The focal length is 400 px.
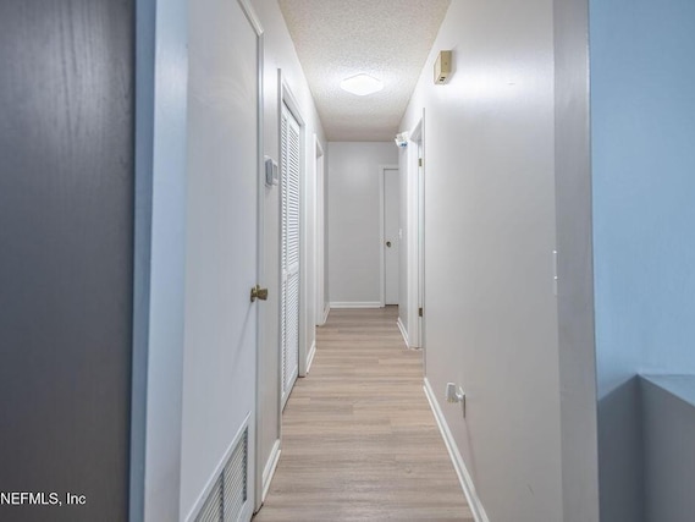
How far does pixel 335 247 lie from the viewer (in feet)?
19.8

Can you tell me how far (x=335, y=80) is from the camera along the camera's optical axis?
133 inches

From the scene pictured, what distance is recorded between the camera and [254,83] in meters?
1.60

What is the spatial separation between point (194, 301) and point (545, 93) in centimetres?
102

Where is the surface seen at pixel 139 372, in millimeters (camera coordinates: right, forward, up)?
(-291, 560, -156)

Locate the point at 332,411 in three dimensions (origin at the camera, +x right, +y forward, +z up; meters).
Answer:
(-0.10, 2.58, -0.96)

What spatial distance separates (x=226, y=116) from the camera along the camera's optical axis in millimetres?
1249

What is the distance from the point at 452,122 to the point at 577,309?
1543mm

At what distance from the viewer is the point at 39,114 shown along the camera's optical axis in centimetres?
41

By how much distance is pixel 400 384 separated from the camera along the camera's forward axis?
3.05 m

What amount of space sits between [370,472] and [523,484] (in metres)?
0.91

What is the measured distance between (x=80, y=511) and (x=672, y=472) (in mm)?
854

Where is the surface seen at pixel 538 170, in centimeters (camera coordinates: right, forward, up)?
(50, 108, 24)

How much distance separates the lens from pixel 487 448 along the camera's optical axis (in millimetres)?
1515

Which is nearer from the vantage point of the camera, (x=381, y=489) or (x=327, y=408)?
(x=381, y=489)

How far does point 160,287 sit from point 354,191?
5.51m

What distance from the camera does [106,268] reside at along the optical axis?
0.52m

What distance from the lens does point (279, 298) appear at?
2149mm

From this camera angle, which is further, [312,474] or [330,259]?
[330,259]

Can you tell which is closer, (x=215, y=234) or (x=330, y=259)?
(x=215, y=234)

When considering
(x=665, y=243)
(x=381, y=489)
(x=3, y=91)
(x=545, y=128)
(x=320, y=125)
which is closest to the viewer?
(x=3, y=91)

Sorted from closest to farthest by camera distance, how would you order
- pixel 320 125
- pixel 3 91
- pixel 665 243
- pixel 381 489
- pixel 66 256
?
1. pixel 3 91
2. pixel 66 256
3. pixel 665 243
4. pixel 381 489
5. pixel 320 125

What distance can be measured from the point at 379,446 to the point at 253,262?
125 centimetres
